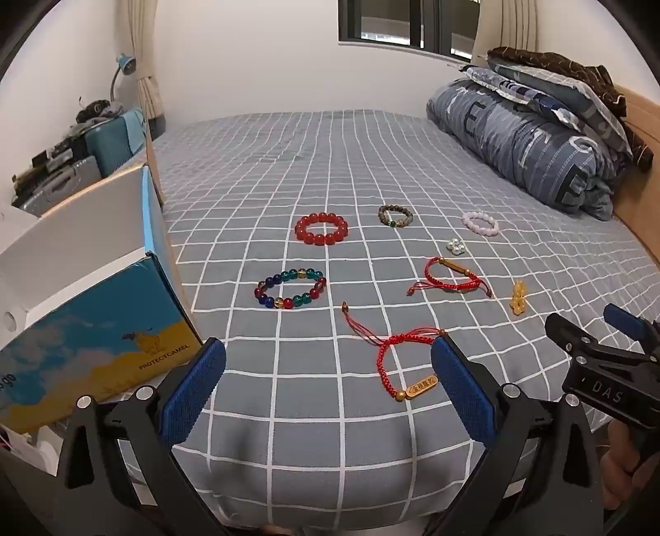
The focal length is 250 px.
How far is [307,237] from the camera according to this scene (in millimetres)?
318

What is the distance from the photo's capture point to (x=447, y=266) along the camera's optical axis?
0.29 meters

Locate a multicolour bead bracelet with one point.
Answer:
(290,287)

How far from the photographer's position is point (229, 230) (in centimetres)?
34.2

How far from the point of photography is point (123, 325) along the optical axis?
0.433ft

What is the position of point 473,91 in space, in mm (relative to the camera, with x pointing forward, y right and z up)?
(706, 589, 727)

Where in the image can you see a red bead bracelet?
[321, 229]

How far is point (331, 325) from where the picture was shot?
22.2 cm

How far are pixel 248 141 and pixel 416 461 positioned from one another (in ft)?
3.27

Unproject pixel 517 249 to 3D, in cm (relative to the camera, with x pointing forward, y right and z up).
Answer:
(32.2, 30.4, 3.4)

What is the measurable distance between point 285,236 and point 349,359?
0.637 feet

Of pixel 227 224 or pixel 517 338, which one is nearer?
pixel 517 338

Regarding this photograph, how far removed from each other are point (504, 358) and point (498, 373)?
2.1cm

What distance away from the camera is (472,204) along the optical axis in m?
0.44

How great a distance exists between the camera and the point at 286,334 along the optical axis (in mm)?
215

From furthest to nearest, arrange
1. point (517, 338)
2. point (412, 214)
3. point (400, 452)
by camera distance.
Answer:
point (412, 214) > point (517, 338) > point (400, 452)

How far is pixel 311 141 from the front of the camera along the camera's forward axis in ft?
2.65

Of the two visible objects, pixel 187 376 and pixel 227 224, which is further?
pixel 227 224

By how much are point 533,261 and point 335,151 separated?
61.6cm
